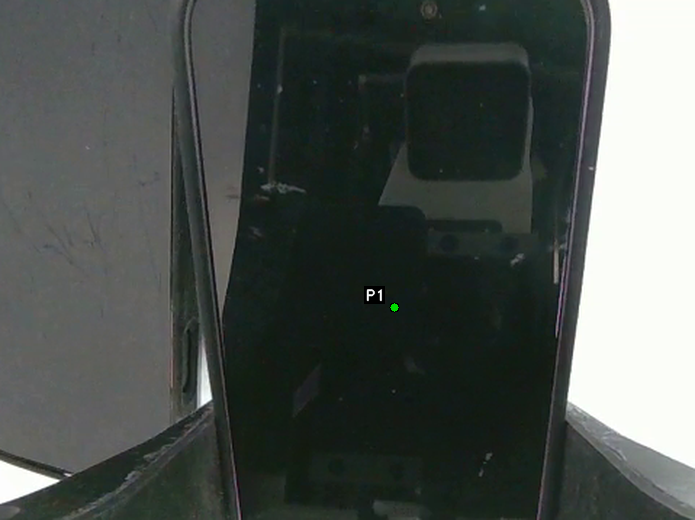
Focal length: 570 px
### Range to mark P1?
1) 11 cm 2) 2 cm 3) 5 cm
1)

